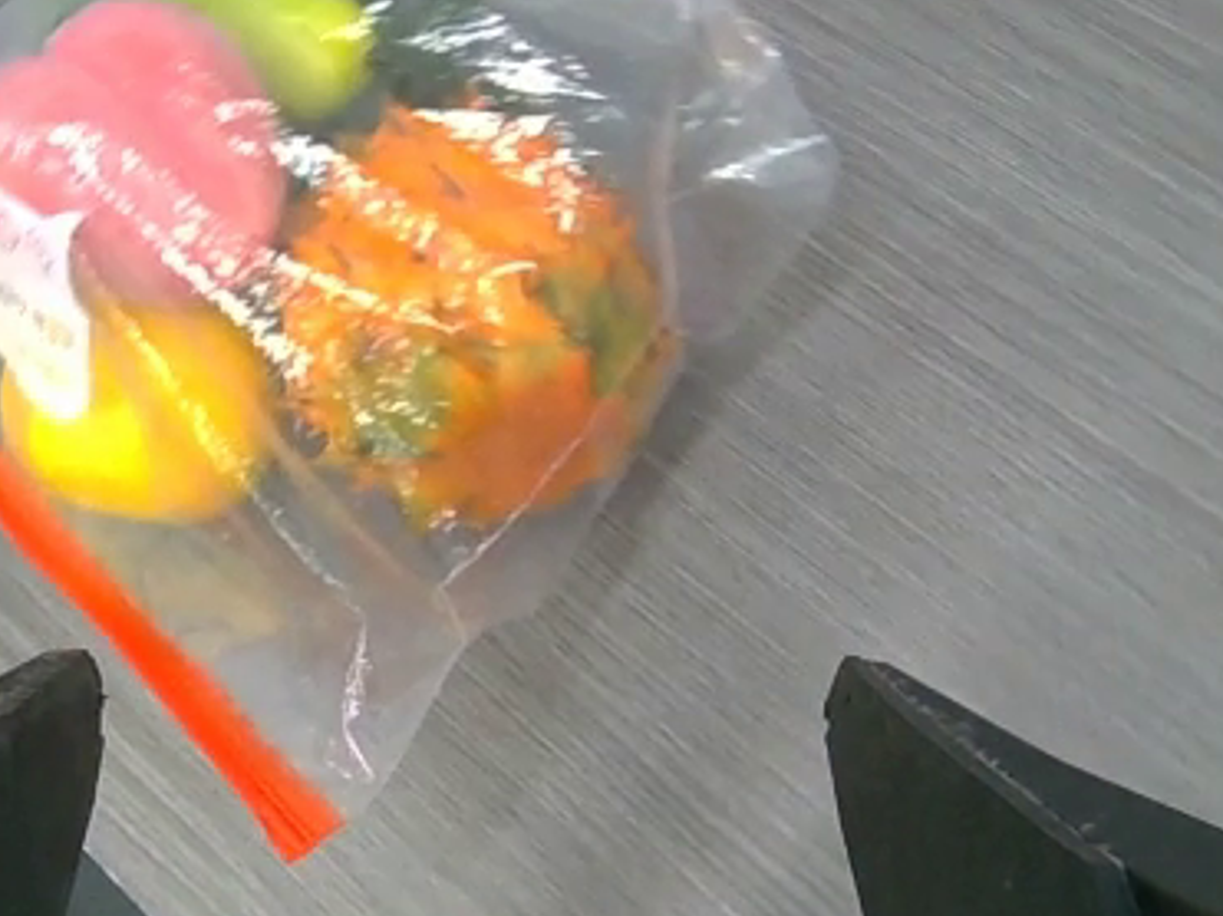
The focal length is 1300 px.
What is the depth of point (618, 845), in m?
0.357
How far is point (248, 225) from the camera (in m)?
0.289
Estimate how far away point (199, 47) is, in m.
0.298
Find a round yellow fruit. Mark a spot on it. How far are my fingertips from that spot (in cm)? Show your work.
Where the fingertips would meet: at (458, 685), depth ≈ 14.9 cm
Round yellow fruit: at (166, 446), depth ≈ 28.9 cm
Forward = object depth − fingertip depth = 28.9 − 14.9 = 14.0 cm
Right of the fingertips ≈ -6.8 cm
Down from the fingertips ≈ -3.6 cm
Total distance = √(forward² + right² + down²) = √(14.0² + (-6.8)² + (-3.6)²) = 16.0 cm
